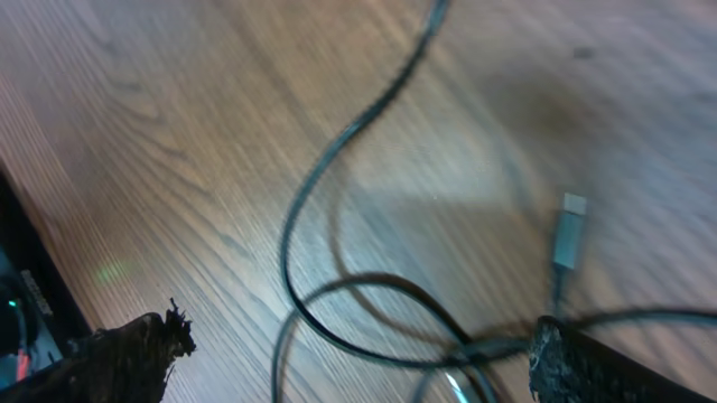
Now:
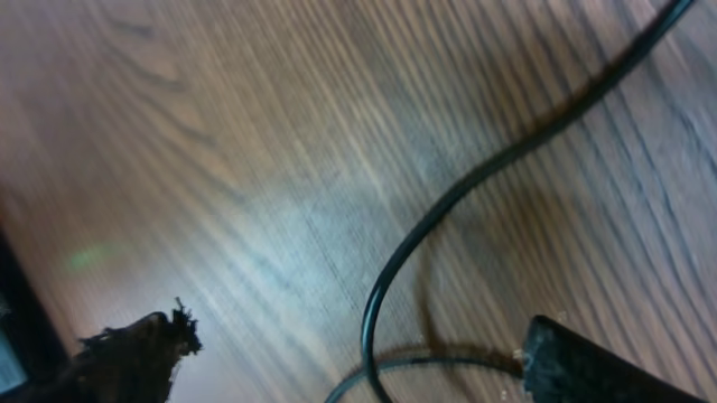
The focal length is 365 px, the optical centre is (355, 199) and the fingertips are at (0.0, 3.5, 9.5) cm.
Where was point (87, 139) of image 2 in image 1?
[103, 169]
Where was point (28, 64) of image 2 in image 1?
[60, 120]
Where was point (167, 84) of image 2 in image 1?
[152, 120]
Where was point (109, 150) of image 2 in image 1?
[118, 175]
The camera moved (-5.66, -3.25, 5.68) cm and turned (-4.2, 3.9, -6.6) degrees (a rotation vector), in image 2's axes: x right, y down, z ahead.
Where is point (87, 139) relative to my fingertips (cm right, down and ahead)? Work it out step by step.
In image 1: (103, 169)
Lens distortion: small
With the camera's turn undone = (103, 169) rotated by (4.2, -3.9, 6.6) degrees = (68, 107)
Disparity in y = 107 − 139 = -32 px
Pixels from centre = 107 − 199 = -92 px
Depth = (focal length × move down − pixels from centre × move ahead) / disparity = (365 × (-3.25) − (-92) × 5.68) / (-32) = (-1186.25 − (-522.56)) / (-32) = -663.69 / (-32) = 20.7 cm
Right of the camera ≈ -15.4 cm
Down from the camera ≈ -3.5 cm
Offset = (right, down, depth) − fingertips = (-15.4, -3.5, 20.7) − (0.0, 3.5, 9.5) = (-15.4, -7.0, 11.2) cm
Is that point where the fingertips would close? no
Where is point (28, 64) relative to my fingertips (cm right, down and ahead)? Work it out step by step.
In image 1: (60, 120)
Lens distortion: small
With the camera's turn undone = (60, 120) rotated by (4.2, -3.9, 6.6) degrees = (23, 48)
Disparity in y = 48 − 64 = -16 px
Pixels from centre = 48 − 199 = -151 px
Depth = (focal length × move down − pixels from centre × move ahead) / disparity = (365 × (-3.25) − (-151) × 5.68) / (-16) = (-1186.25 − (-857.68)) / (-16) = -328.57 / (-16) = 20.5 cm
Right of the camera ≈ -18.6 cm
Down from the camera ≈ -7.7 cm
Offset = (right, down, depth) − fingertips = (-18.6, -7.7, 20.5) − (0.0, 3.5, 9.5) = (-18.6, -11.2, 11.0) cm
Is that point where the fingertips would close? no
